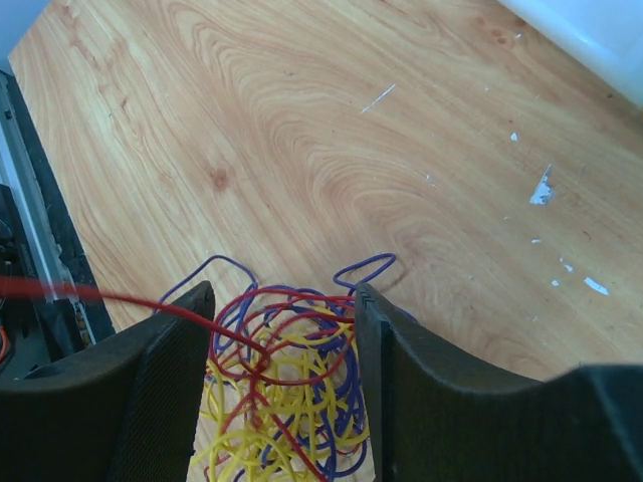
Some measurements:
Pick the farther one: the surface at (4, 237) or the surface at (446, 71).
surface at (4, 237)

For this image, is the camera closer to the surface at (360, 311) or not, when compared with the surface at (641, 148)? Reply YES or NO.
YES

Where along the depth axis is the surface at (129, 419), counting from the camera? Answer in mm. Digits only.
76

which is nearer, the surface at (542, 166) or the surface at (116, 222)
surface at (542, 166)

Estimate the real-world distance between the surface at (360, 311) and the surface at (116, 222). Answer in mm. Digits only.
224

